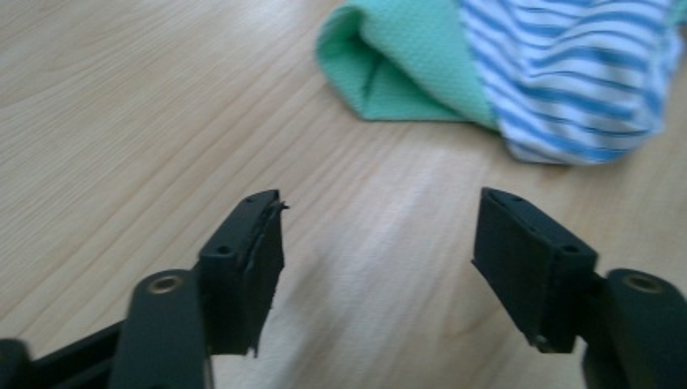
The z-distance from the camera to the point at (188, 216) is 5.5 in.
From the viewpoint of this photo, the cloth at (501, 65) is 5.7 in away.
The scene depth at the point at (438, 127) is 5.8 in.
Depth-wise, the point at (264, 51) exceeds the point at (644, 239) by 2.2 in.
Looking through the camera, the point at (357, 145) is about 5.8 in away.
The estimated depth of the point at (350, 138) from the camera is 5.8 in.
The point at (396, 292) sits 4.7 in from the camera.
The Euclidean distance from the cloth at (501, 65) to the point at (188, 216) measures 5.6 in.
